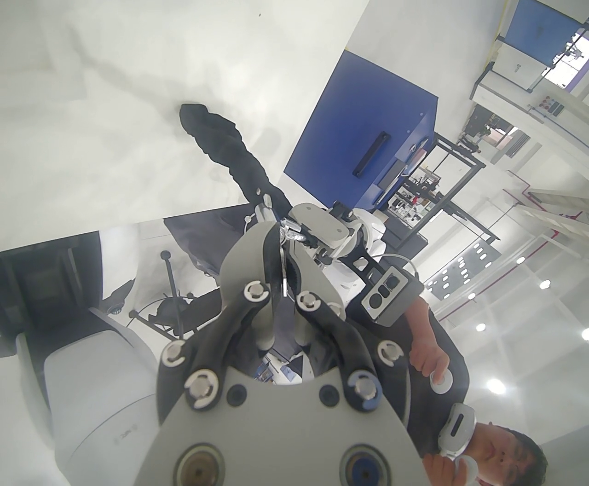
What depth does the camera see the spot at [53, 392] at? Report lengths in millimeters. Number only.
353

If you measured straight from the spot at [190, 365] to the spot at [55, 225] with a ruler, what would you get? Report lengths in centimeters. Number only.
35.0

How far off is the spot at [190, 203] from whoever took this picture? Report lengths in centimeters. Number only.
42.8

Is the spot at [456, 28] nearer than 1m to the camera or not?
nope

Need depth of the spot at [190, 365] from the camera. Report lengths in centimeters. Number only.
6.9

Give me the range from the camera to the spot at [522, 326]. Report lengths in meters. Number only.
4.554

